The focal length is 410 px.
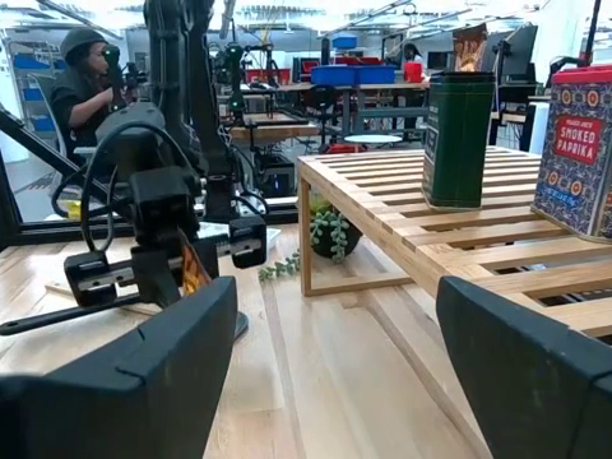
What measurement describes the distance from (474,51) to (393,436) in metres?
0.34

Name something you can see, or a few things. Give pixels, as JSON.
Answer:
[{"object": "person", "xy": [91, 89]}]

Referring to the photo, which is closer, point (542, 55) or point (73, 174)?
point (73, 174)

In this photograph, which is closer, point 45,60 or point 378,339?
point 378,339

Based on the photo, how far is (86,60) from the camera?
205.3cm

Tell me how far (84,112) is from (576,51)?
3.86m

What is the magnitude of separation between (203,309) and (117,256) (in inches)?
24.87

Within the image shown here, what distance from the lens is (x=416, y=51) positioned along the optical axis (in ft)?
13.72

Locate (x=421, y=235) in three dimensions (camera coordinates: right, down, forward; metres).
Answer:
(0.062, 0.003, 0.225)

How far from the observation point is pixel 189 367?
7.3 centimetres

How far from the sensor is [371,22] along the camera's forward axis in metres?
4.17

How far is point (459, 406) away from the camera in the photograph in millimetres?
337

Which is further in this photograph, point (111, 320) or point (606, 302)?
point (111, 320)

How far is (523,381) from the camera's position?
0.07 m

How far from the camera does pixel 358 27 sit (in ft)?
13.68

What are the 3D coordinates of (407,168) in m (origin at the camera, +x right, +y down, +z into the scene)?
(0.093, -0.056, 0.384)

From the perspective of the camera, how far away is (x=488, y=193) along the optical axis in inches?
11.72

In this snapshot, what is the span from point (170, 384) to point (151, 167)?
0.34 metres
